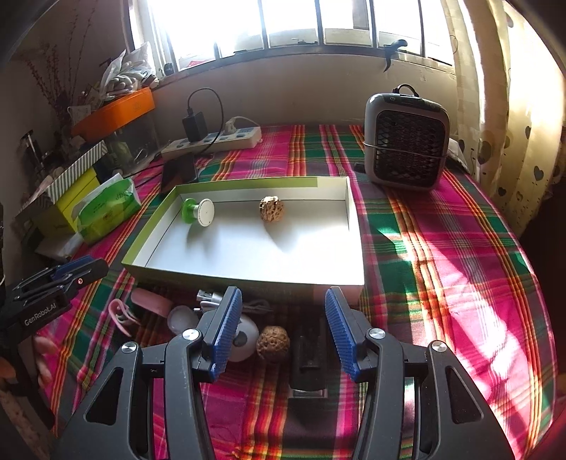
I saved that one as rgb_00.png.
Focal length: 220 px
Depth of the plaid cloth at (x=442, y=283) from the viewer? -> Roughly 17 centimetres
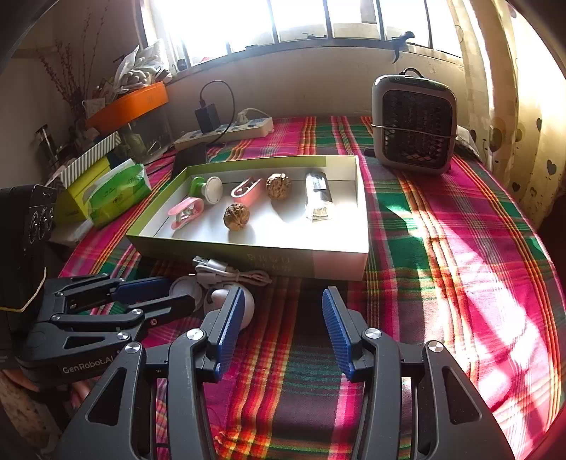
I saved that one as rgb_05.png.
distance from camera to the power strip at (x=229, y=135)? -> Roughly 44 centimetres
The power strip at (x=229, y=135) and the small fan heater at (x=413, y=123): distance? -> Roughly 38 centimetres
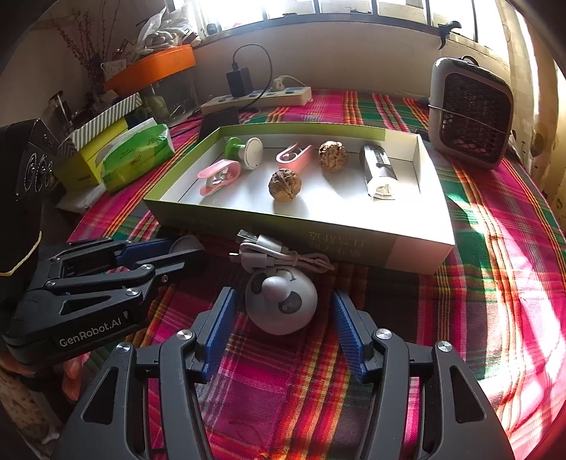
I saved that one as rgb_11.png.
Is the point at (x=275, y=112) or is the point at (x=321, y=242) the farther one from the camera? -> The point at (x=275, y=112)
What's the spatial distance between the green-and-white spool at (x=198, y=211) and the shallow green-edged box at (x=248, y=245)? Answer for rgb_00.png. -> Roughly 7 centimetres
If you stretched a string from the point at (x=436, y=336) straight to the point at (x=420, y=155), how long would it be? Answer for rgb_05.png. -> Roughly 22 centimetres
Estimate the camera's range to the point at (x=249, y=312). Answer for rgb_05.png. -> Roughly 14 centimetres
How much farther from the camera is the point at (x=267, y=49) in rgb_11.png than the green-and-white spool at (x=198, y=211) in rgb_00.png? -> 17 centimetres
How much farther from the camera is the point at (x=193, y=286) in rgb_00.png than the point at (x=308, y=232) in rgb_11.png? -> 6 centimetres
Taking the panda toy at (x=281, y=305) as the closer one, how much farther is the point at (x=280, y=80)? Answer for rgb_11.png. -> Roughly 28 centimetres
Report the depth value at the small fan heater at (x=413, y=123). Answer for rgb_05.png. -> Roughly 21 centimetres
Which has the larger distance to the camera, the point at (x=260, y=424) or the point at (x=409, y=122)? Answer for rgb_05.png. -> The point at (x=409, y=122)
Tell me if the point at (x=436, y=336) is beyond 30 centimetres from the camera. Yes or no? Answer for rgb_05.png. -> No
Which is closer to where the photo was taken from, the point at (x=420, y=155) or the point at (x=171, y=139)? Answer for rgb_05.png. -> The point at (x=420, y=155)
